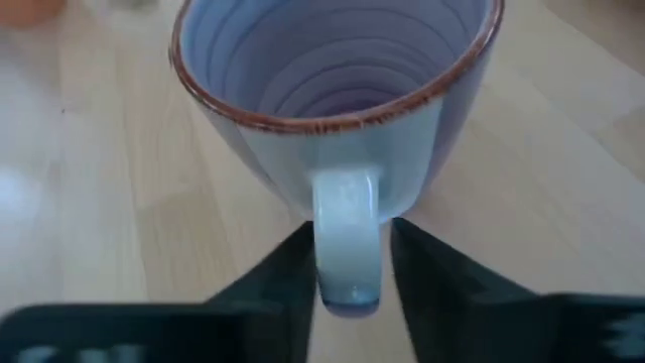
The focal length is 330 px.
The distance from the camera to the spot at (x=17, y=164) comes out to 226 millimeters.
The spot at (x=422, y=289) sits 78 millimeters from the camera.
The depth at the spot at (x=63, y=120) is 239 millimeters.
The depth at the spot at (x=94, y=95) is 245 millimeters.
